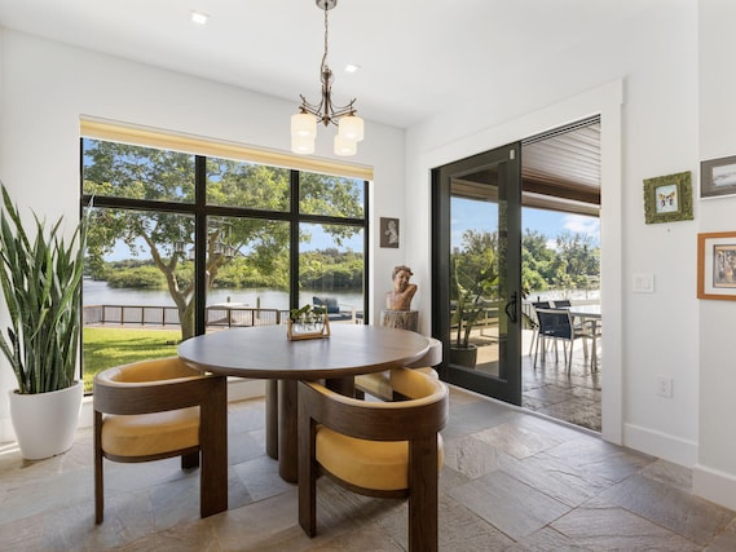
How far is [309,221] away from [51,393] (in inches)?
102

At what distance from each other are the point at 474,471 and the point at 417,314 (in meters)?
1.85

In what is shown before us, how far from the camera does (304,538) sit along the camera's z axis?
1.66 metres

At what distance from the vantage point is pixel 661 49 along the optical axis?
247 centimetres

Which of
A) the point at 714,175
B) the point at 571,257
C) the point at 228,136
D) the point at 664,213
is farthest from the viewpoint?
the point at 571,257

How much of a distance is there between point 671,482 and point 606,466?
308mm

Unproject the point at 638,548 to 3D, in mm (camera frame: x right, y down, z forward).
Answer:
(1143, 1158, 1643)

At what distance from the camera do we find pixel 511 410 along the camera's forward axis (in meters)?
3.31

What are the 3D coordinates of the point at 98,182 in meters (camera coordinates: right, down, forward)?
(-2.23, -0.77, 3.02)

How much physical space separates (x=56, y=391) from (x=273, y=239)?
213cm

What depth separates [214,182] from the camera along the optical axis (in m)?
3.48

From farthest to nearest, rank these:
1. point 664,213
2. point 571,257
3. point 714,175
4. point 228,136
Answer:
point 571,257 → point 228,136 → point 664,213 → point 714,175

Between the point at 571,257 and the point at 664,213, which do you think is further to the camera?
the point at 571,257

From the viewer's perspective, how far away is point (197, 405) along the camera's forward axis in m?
1.72

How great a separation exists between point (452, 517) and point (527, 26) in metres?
3.10

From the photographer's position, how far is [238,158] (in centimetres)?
346

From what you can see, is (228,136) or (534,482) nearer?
(534,482)

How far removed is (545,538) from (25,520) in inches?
95.3

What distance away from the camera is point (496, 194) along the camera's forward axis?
349cm

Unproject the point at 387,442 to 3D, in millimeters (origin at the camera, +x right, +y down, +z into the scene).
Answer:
(75, 668, 1507)

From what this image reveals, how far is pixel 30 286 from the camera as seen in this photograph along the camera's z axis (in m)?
2.22

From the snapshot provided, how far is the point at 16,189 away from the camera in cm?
258
